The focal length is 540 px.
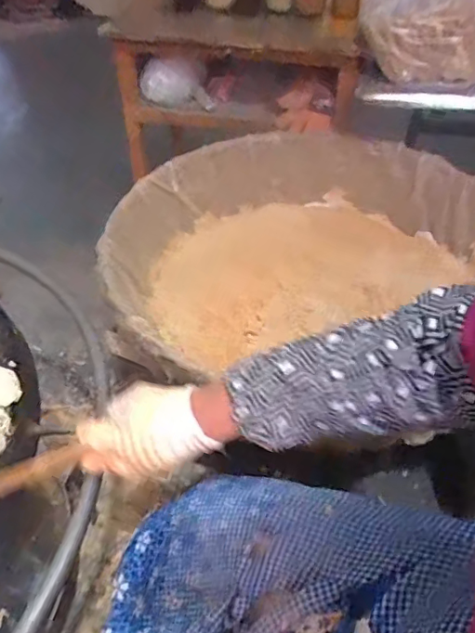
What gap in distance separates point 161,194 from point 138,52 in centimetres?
35.8

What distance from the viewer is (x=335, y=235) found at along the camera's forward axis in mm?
1161

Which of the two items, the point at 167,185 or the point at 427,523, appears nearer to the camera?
the point at 427,523

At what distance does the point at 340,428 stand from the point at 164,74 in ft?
3.371

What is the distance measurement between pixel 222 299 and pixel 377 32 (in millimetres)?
554

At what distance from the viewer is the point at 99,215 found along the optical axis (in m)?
2.022

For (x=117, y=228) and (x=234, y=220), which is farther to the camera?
(x=234, y=220)

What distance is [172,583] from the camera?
0.624 meters

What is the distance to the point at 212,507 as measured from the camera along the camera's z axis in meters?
0.632

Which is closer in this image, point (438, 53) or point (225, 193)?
point (438, 53)

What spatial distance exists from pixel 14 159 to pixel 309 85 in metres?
1.236

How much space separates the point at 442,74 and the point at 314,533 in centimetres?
78.2

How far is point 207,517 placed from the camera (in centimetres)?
62.5

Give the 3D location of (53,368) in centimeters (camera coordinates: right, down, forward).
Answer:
(-44.0, 12.5, 127.8)

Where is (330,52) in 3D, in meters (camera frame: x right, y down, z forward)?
(0.177, -0.504, 1.032)

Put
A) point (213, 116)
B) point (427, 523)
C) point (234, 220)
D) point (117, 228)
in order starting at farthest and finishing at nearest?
point (213, 116) > point (234, 220) > point (117, 228) > point (427, 523)

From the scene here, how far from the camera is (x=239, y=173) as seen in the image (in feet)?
4.017

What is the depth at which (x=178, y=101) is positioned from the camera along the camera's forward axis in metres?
1.300

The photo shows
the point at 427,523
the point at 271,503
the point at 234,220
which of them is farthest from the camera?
the point at 234,220

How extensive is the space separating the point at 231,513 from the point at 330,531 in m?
0.117

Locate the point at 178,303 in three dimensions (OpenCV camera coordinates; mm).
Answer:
(-114, -24, 1025)

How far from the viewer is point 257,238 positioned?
45.38 inches

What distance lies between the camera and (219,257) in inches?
44.16
